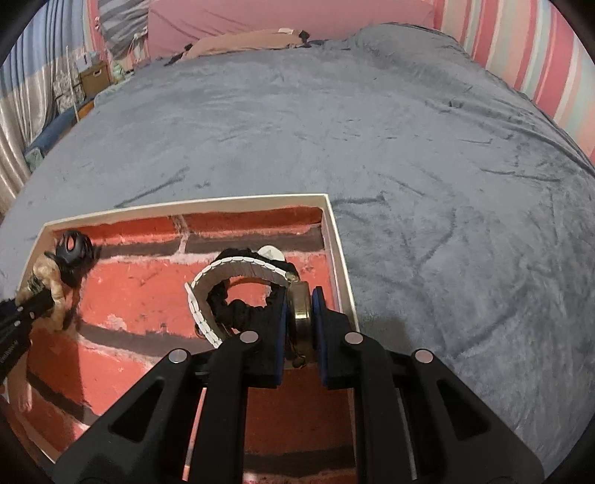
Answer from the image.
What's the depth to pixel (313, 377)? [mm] I'd say 118mm.
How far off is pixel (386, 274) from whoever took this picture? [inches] Roughly 6.5in from the viewpoint.
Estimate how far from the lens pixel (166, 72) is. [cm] 66.5cm.
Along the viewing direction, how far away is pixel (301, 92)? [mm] That's 392mm.
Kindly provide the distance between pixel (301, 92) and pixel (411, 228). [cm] 35.5cm
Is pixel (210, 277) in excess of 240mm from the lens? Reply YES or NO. NO.
